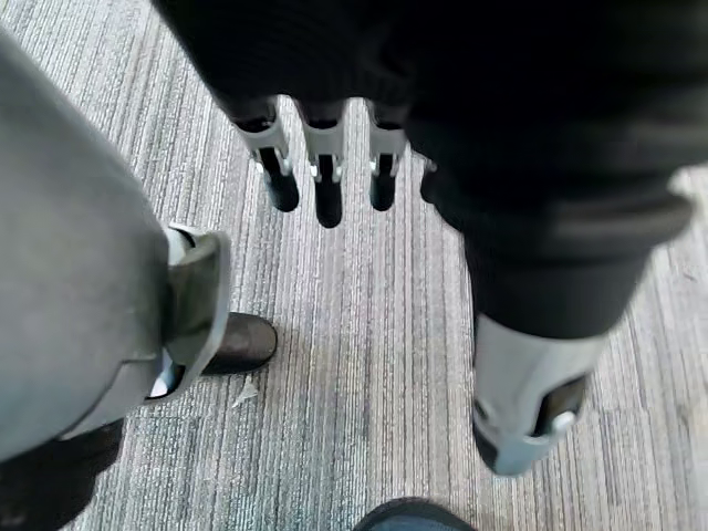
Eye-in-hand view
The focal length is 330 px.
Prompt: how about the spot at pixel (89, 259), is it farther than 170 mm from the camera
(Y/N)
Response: N

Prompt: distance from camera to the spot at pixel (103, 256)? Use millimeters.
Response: 92 mm

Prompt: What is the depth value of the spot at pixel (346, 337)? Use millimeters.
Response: 384 mm

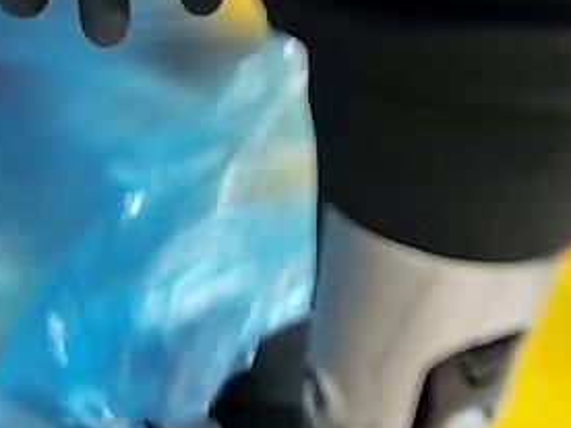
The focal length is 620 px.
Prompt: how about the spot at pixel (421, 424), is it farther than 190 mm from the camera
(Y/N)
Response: N

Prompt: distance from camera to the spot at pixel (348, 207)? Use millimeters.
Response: 73 mm

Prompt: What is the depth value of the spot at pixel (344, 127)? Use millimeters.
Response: 67 mm

